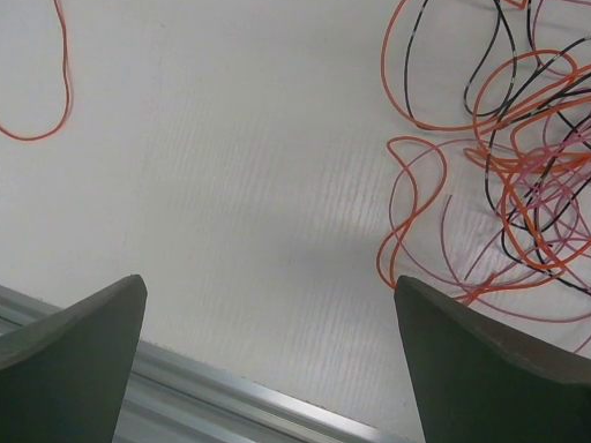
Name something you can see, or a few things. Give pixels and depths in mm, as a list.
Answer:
- aluminium rail (246,417): 319 mm

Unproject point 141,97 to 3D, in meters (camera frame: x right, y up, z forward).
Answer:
(-0.113, 0.092, 0.327)

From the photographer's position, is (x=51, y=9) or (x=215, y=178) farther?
(x=51, y=9)

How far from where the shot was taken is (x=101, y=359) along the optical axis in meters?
0.111

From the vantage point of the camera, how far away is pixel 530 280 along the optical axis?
0.871ft

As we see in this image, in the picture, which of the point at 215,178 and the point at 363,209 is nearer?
the point at 363,209

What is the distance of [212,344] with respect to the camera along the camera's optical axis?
12.64 inches

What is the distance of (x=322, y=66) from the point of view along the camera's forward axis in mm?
293

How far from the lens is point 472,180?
0.272 meters

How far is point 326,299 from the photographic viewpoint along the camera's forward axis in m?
0.300

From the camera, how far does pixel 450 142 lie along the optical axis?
0.901ft

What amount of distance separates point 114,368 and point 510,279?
23.0cm

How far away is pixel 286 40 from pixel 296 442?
274 millimetres

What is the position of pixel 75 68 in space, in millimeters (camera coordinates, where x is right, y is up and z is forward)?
(-170, 118, 340)

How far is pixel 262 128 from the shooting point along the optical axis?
304 millimetres

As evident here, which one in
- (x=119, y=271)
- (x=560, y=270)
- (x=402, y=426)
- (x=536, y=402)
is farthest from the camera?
(x=119, y=271)

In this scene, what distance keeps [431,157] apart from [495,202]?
45 millimetres

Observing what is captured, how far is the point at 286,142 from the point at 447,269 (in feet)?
0.423
